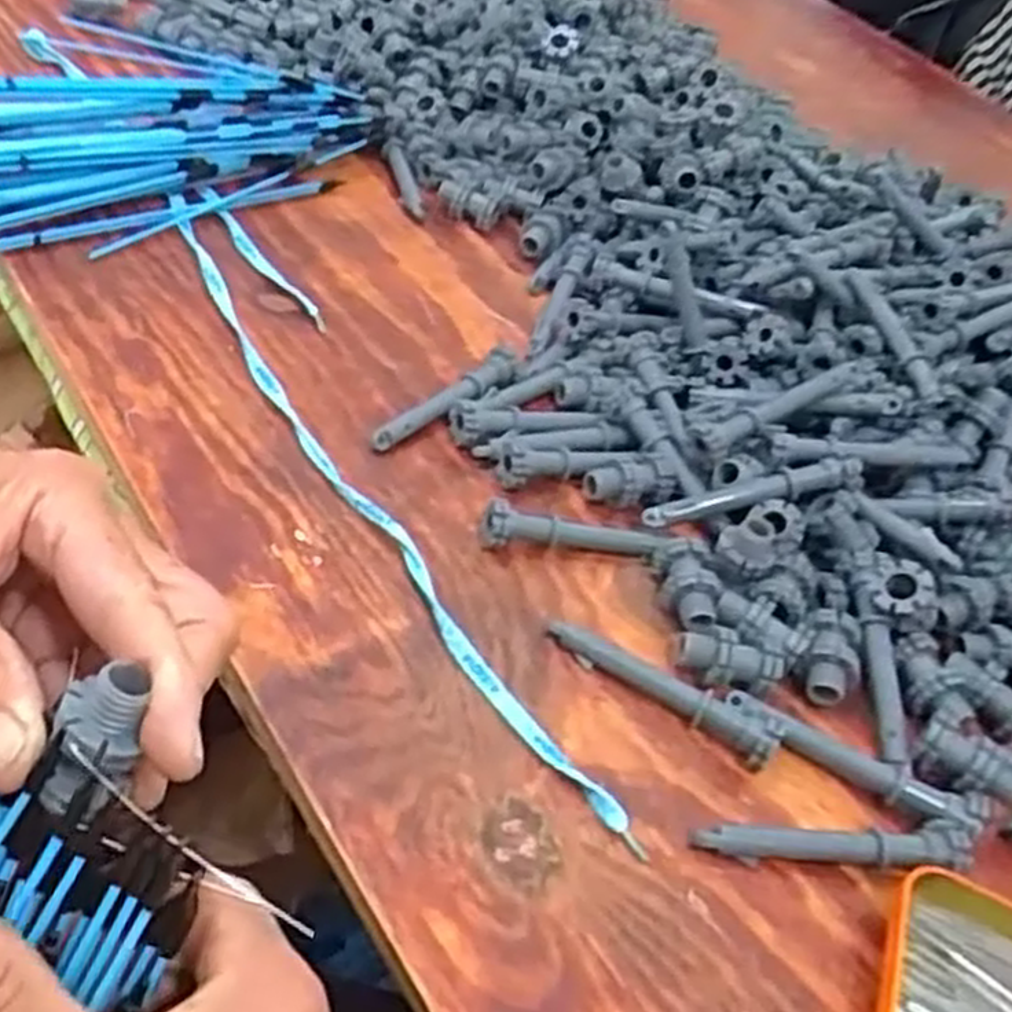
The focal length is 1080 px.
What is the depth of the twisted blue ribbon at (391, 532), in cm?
48.2
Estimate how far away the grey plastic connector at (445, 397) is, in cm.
51.9
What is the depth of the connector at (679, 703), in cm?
41.7
